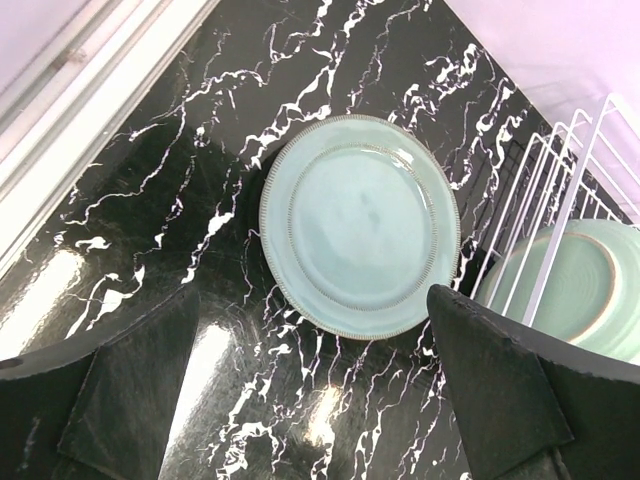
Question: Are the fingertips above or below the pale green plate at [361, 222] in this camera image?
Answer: The fingertips appear below the pale green plate at [361, 222] in the camera image.

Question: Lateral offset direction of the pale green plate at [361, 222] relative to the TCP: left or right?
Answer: Relative to the gripper, the pale green plate at [361, 222] is on the right.

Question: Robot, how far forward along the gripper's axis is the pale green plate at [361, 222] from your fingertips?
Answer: To be level with the pale green plate at [361, 222], the gripper must still advance 19.4 cm.

